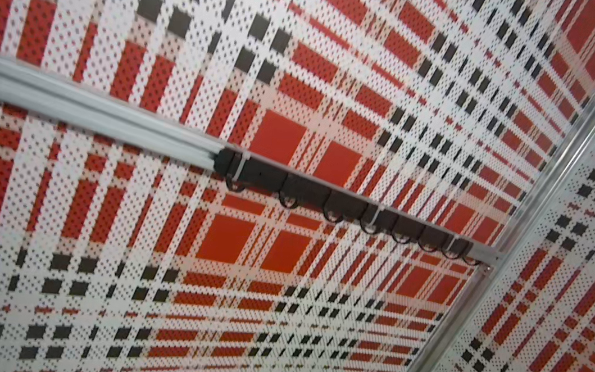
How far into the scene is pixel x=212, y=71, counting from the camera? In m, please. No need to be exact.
0.40 m

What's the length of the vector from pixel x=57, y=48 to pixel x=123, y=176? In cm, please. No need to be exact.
13 cm

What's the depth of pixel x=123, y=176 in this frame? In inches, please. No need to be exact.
16 in

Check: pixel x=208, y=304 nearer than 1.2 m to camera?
yes

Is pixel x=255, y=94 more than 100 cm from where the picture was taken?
no

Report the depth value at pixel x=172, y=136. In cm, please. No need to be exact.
37 cm

